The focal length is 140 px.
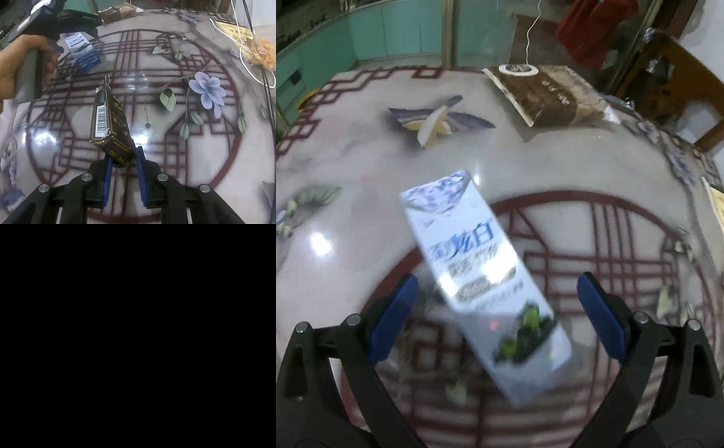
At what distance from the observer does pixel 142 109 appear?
0.214 metres

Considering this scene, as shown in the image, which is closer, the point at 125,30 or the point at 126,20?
the point at 125,30

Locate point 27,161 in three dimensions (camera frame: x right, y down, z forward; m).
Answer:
(-0.199, 0.090, 0.183)

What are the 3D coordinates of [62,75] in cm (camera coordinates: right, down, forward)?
(-17.4, -8.8, 28.3)

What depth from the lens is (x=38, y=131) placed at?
213mm

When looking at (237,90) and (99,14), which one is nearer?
(237,90)

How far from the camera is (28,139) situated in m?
0.206

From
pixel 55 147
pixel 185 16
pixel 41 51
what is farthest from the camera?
pixel 185 16

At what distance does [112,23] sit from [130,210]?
19.35 inches

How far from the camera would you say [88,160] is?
18.0 cm

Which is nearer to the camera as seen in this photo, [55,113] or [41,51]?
[41,51]

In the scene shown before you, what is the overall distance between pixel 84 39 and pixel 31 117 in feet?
0.719

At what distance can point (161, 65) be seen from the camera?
0.258 m

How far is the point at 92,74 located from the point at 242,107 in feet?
0.964

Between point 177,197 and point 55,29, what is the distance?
23.4 centimetres

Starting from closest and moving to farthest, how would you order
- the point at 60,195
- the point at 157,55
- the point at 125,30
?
the point at 60,195, the point at 157,55, the point at 125,30

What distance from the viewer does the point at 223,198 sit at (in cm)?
13.4

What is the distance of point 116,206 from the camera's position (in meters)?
0.146

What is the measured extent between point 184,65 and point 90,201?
0.264m

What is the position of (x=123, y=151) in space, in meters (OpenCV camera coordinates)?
(-0.011, 0.031, 0.106)

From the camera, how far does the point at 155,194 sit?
6.6 cm

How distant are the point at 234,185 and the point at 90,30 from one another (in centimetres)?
34.5

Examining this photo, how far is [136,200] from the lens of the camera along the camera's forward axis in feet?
0.488
